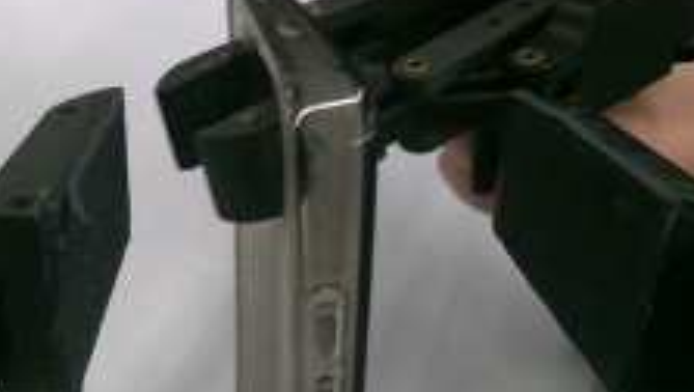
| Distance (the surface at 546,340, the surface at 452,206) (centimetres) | 8 |
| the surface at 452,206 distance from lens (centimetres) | 39 |
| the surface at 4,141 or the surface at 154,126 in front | surface at 4,141 |
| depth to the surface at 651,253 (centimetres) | 8 |
